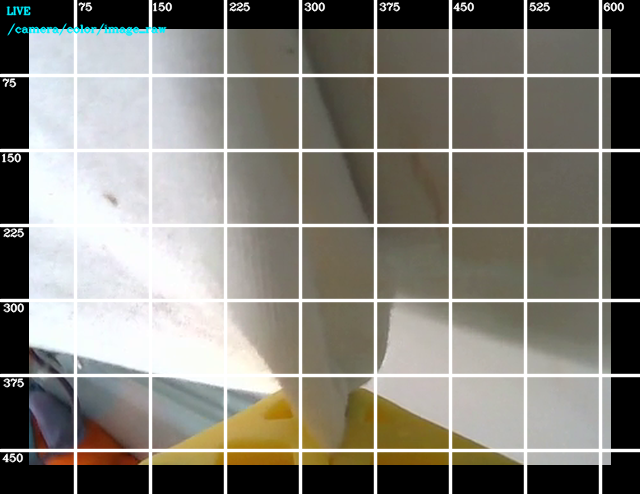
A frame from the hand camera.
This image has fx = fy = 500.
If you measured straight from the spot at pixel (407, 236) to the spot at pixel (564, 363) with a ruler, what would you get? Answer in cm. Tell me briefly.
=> 3.6 cm or so.
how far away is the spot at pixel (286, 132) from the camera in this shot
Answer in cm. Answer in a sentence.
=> The depth is 6.8 cm.
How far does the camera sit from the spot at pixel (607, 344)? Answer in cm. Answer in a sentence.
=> The spot at pixel (607, 344) sits about 7.8 cm away.
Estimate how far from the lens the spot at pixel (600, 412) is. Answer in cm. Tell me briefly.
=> About 9.2 cm from the camera.
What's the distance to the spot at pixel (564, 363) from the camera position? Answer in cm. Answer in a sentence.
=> The camera is 8.8 cm from the spot at pixel (564, 363).
